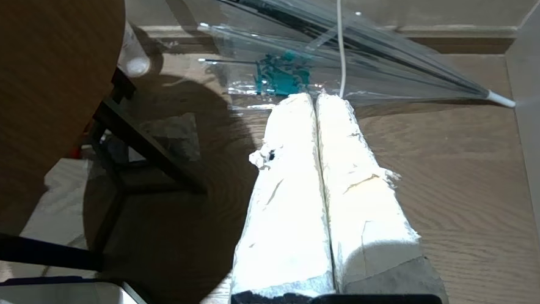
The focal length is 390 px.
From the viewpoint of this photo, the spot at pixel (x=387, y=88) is 732 millimeters away.
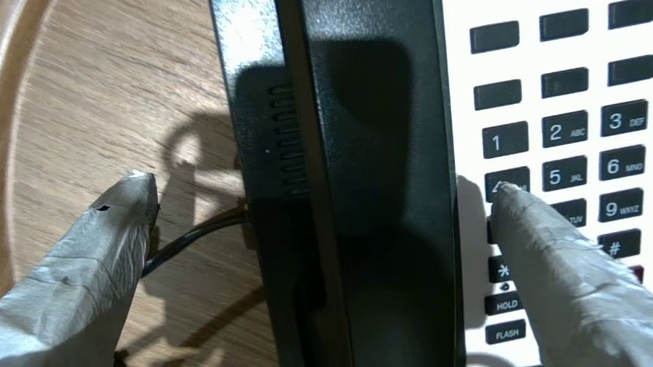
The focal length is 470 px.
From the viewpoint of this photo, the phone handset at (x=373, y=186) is 117 millimeters away.
